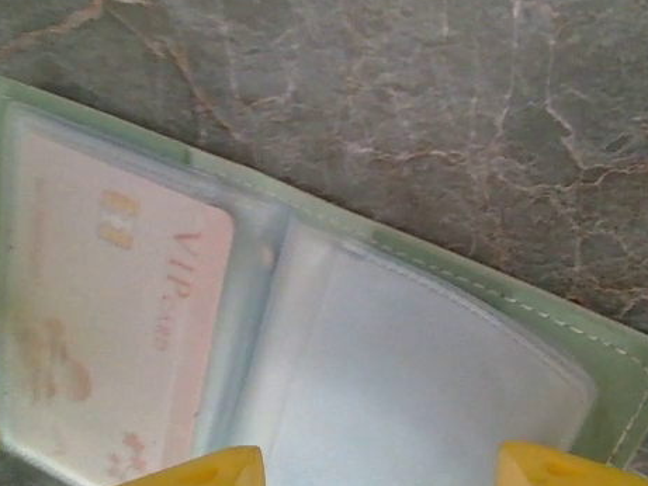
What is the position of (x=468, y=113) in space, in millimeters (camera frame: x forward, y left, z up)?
(96, -26, 23)

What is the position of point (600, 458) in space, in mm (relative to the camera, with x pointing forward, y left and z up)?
(98, -52, -41)

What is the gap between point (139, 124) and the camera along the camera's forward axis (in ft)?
0.417

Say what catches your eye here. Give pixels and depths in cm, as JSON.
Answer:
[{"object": "card holder", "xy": [623, 364], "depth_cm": 9.3}]

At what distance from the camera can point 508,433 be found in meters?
0.101

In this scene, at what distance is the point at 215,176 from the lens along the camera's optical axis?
117 mm

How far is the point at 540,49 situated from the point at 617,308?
0.046 metres

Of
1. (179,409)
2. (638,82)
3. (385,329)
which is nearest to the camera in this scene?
(638,82)

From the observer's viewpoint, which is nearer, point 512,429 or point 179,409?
point 512,429

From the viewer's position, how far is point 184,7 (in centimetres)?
11.6

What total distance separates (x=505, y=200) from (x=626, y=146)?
0.021 metres

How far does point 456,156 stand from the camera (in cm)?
9.9

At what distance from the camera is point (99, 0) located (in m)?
0.125

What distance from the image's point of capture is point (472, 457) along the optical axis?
104mm

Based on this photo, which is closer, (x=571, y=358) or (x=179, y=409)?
(x=571, y=358)

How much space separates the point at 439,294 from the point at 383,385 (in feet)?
0.071

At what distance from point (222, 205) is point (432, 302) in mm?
46

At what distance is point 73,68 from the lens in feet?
0.433
